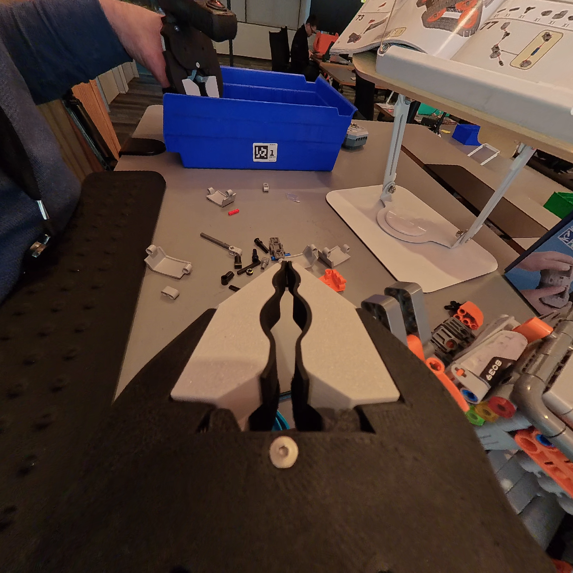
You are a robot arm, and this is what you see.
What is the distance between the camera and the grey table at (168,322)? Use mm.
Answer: 220 millimetres from the camera.
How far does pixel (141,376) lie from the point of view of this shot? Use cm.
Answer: The camera is 6.9 centimetres from pixel (141,376).
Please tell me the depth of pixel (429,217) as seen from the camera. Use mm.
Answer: Roughly 379 millimetres.
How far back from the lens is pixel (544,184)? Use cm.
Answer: Maybe 169.8 centimetres.
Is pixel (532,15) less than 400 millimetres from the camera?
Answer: Yes
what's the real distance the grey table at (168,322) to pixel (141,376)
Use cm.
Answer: Just about 16.5 centimetres.
